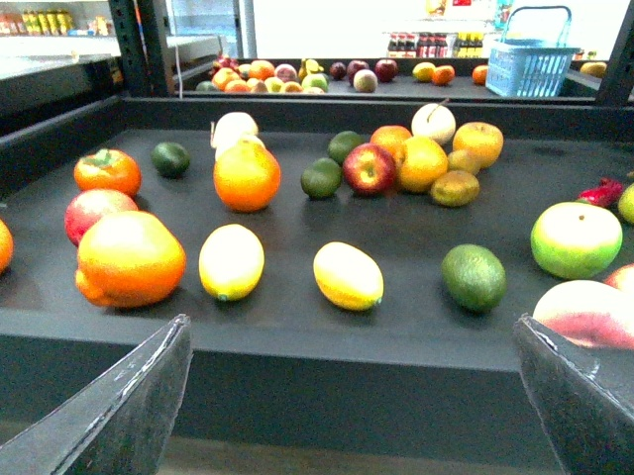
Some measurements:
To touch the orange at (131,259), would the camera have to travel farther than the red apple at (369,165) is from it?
no
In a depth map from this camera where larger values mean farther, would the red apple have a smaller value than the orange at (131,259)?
no
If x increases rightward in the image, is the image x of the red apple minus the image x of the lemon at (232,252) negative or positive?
positive
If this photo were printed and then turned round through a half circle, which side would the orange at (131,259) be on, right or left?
right
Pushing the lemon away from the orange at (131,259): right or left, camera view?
right
